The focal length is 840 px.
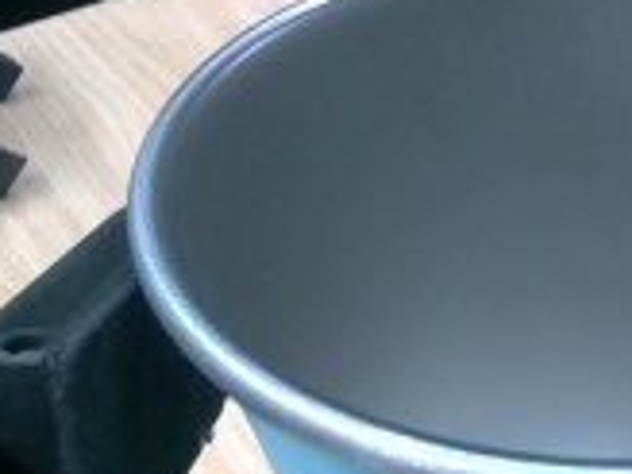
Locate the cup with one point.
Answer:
(610, 310)

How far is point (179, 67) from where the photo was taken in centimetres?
47.5

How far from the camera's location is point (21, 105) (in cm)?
46.5

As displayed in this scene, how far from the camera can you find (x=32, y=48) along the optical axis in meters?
0.518

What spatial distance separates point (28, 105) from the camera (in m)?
0.464

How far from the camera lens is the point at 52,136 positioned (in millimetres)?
435

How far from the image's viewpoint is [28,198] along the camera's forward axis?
1.300 feet

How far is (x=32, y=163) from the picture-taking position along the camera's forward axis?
419mm
